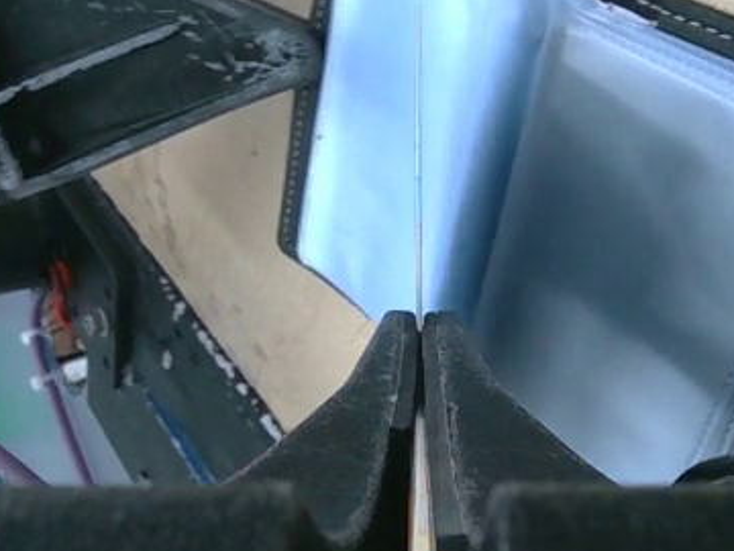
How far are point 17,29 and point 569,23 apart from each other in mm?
132

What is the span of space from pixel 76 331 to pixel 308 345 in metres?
0.216

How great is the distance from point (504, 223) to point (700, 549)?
0.501 feet

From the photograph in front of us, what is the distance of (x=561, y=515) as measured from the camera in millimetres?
34

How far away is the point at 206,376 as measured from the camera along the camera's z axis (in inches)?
13.81

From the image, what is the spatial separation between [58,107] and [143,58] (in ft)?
0.080

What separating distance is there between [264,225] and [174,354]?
0.105 m

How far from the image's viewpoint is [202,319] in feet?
1.143

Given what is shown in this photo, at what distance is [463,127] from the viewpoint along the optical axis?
18.0 centimetres

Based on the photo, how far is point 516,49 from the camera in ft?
0.543

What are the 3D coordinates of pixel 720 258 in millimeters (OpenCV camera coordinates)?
(57, -3, 140)

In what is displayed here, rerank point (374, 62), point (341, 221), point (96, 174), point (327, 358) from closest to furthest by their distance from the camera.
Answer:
point (374, 62)
point (341, 221)
point (327, 358)
point (96, 174)

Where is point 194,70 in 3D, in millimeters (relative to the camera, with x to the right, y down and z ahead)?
(-42, -51, 220)

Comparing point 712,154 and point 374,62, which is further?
point 374,62

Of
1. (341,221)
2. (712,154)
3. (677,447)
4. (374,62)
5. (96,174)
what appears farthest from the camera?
(96,174)

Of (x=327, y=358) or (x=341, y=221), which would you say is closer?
(x=341, y=221)

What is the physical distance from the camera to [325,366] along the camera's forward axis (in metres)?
0.276

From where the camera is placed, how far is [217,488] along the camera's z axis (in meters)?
0.036

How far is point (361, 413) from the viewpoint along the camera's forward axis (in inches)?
3.88

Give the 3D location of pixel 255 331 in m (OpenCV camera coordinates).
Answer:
(-0.038, 0.019, 0.311)

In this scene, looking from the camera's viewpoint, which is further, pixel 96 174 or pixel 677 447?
pixel 96 174

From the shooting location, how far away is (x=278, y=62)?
220 millimetres
